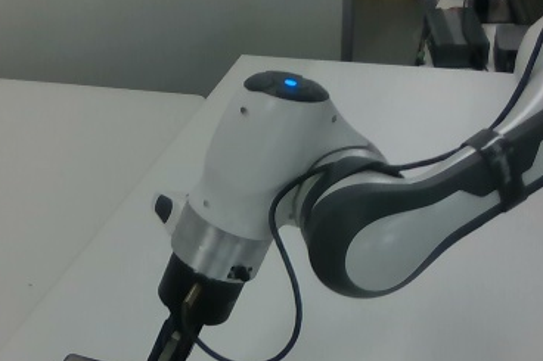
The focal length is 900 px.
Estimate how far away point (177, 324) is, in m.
0.836
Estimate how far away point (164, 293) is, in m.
0.838
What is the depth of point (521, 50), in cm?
76.2
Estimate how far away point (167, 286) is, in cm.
83.5
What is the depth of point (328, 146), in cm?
77.4
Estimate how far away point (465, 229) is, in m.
0.725
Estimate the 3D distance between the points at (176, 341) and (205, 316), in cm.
3.8
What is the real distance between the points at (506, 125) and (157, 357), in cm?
36.0
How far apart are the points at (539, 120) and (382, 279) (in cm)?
17.2
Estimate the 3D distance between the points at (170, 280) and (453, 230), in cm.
25.7
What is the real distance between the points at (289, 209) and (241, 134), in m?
0.094
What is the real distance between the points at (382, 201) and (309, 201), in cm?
7.8
